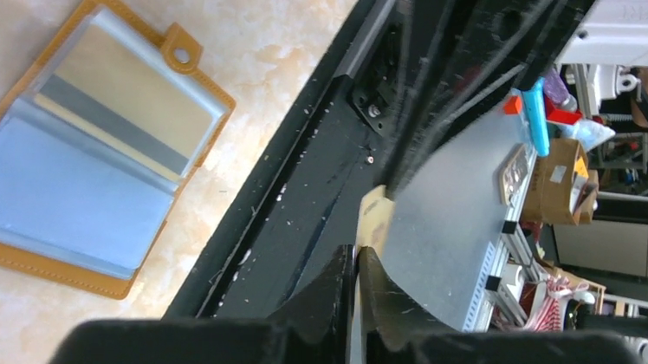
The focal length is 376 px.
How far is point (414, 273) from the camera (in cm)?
51.9
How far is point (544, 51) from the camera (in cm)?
15.4
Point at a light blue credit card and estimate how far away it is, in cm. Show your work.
Position in the image: (62, 196)
Edge pixels: (49, 257), (89, 136)
Size in the image = √((89 − 49)² + (257 − 136)²) = 127 px
Physical size ≈ 7.1 cm
Distance = focal length × physical size / size in the image = 376 × 7.1 / 127 = 21.0 cm
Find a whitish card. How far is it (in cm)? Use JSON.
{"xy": [132, 91], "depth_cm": 22.4}
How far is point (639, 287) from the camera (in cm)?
428.3
